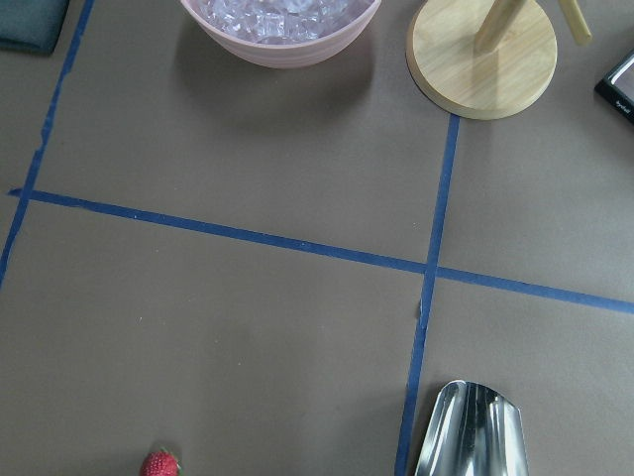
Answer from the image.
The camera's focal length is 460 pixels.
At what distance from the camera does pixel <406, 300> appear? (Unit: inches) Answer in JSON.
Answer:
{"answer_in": 16.7}
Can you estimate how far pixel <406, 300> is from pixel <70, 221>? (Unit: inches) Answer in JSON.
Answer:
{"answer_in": 12.9}
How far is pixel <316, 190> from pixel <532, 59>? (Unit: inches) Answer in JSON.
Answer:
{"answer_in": 9.9}
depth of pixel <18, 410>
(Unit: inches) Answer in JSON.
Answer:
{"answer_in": 16.1}
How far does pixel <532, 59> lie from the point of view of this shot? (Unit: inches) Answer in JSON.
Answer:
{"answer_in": 17.8}
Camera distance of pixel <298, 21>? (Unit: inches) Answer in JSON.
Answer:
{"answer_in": 16.2}
